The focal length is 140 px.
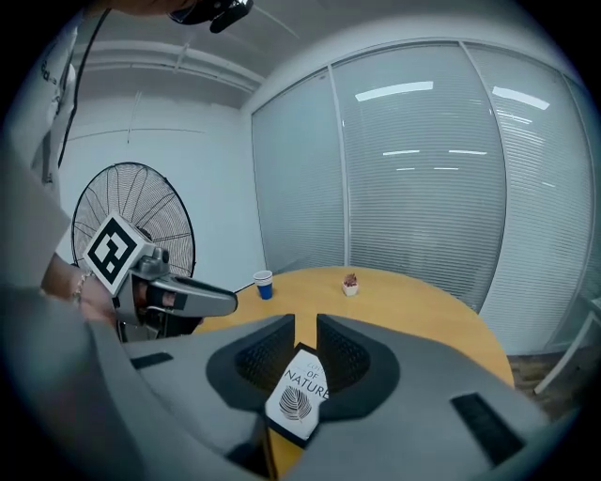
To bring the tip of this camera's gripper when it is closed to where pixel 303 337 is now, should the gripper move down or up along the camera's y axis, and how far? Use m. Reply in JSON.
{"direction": "down", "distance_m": 0.217}

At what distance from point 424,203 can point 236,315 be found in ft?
3.776

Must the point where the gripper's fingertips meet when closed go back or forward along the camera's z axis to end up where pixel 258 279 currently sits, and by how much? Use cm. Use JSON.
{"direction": "forward", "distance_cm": 41.7}

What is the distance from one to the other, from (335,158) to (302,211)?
535 mm

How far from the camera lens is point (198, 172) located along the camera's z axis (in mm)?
1256

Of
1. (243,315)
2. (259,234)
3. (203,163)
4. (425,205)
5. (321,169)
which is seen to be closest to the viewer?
(243,315)

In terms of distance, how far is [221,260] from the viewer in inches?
59.33

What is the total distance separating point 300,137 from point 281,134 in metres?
0.268

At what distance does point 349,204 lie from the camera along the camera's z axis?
101.1 cm

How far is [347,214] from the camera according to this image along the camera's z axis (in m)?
1.024

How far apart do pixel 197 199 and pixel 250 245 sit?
82.4cm

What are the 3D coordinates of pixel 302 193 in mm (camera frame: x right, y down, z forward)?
(11, -441, 1232)

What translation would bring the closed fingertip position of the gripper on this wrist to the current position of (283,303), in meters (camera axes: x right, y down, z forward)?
(-0.065, 0.183, 0.415)

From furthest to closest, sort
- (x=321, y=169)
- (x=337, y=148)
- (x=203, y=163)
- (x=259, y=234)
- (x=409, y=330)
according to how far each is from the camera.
(x=259, y=234) → (x=203, y=163) → (x=321, y=169) → (x=337, y=148) → (x=409, y=330)

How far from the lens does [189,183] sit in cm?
120.2

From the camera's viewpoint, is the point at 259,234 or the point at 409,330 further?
the point at 259,234

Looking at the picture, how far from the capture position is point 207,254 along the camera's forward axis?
1.397 m

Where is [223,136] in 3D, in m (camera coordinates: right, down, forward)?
(-0.971, -1.317, 1.375)

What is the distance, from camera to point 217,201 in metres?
1.438

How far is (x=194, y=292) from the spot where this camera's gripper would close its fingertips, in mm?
114

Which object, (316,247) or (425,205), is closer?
(425,205)

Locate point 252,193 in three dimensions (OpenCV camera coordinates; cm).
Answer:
(-63.7, -63.3, 171.5)

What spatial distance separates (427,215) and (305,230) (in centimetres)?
96.6

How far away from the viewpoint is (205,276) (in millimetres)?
1390

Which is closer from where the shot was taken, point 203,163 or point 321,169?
point 321,169

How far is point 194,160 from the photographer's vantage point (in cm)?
120.4

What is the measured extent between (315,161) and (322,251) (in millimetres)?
779
